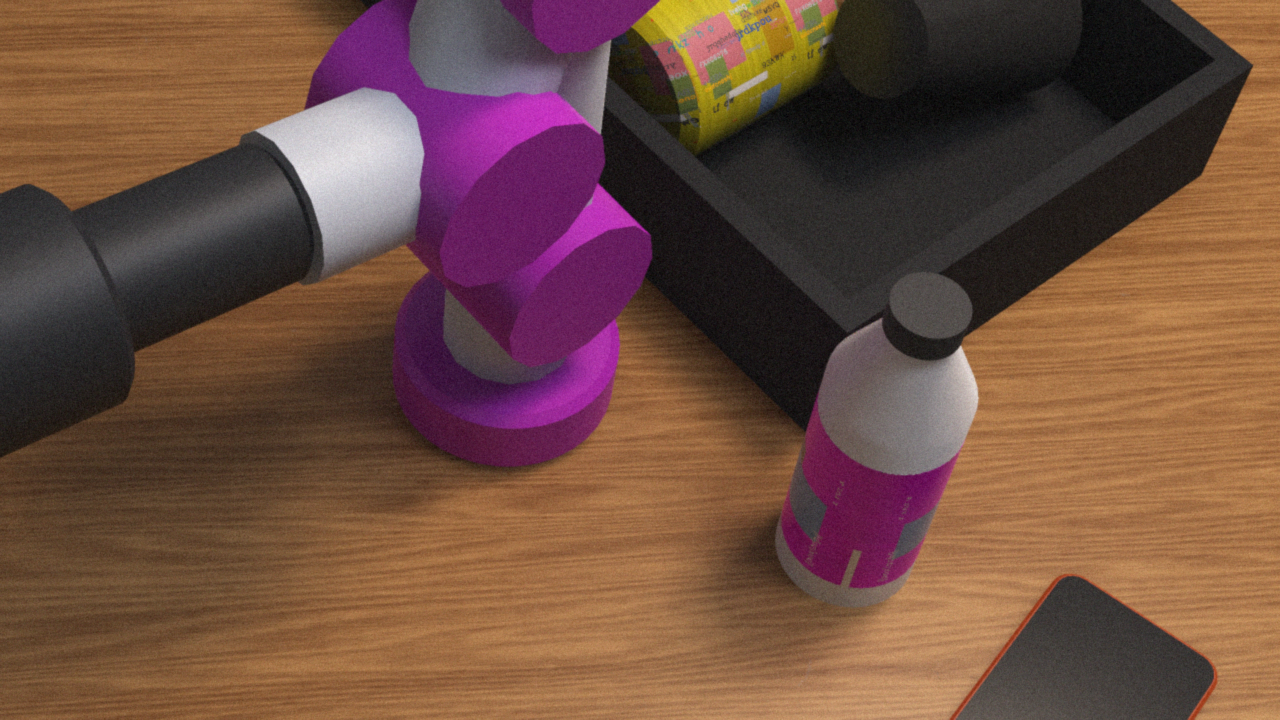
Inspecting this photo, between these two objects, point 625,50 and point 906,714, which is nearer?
point 906,714

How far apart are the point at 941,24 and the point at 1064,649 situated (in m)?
0.278

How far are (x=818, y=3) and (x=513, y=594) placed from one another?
30.7cm

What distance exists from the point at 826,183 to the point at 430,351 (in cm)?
22.6

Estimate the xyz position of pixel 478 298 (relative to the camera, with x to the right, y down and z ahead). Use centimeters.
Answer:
(-6.1, -2.3, 86.3)

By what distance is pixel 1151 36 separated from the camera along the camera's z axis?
1.052 meters

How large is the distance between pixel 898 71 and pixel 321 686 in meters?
0.370

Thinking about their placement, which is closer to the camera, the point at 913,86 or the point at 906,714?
the point at 906,714

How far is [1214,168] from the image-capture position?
109.2cm

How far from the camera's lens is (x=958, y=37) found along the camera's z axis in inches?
39.46

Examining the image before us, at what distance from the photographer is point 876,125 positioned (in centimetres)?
107.8

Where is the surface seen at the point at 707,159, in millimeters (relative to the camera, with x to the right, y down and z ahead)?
(31, -93, 1052)

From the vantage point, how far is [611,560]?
919mm

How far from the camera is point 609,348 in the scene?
0.939m

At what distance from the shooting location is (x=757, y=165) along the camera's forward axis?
3.457 ft

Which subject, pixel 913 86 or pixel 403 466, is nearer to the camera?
pixel 403 466

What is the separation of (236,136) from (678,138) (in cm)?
20.1

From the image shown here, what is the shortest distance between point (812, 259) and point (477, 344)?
18.8 centimetres

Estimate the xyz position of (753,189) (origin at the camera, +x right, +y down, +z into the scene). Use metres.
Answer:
(0.052, -0.078, 1.044)

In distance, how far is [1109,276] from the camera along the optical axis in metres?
1.043

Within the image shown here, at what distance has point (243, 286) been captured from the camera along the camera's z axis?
0.723m
